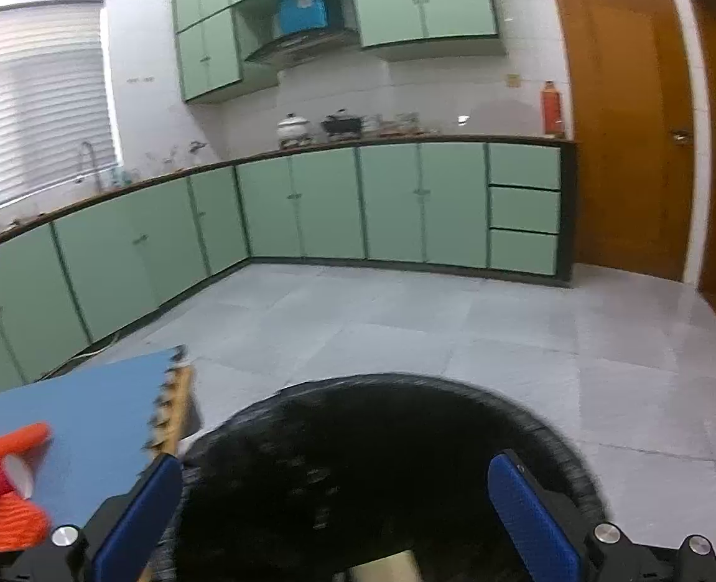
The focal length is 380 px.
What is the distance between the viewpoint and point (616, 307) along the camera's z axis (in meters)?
1.635

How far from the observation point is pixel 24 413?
380 millimetres

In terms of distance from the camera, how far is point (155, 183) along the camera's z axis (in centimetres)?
194.4

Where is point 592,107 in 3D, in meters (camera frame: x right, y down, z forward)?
(1.472, -1.204, 1.877)

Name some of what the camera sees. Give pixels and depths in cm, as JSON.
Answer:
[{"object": "black bag", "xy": [397, 389], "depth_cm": 36.5}]

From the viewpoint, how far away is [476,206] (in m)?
1.944

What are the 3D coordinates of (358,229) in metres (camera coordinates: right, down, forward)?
(0.006, -0.372, 2.313)

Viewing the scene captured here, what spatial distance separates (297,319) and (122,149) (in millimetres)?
1832

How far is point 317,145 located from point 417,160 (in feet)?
2.085

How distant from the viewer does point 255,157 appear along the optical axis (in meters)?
2.432

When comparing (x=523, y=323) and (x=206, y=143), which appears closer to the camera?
(x=523, y=323)

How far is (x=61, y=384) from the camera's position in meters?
0.448

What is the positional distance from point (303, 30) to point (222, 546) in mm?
2571

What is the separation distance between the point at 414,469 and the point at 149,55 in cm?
322.7

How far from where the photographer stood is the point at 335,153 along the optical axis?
2178mm

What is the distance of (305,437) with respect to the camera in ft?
1.145

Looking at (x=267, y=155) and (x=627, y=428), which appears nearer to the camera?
(x=627, y=428)

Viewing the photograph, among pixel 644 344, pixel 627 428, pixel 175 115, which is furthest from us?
pixel 175 115
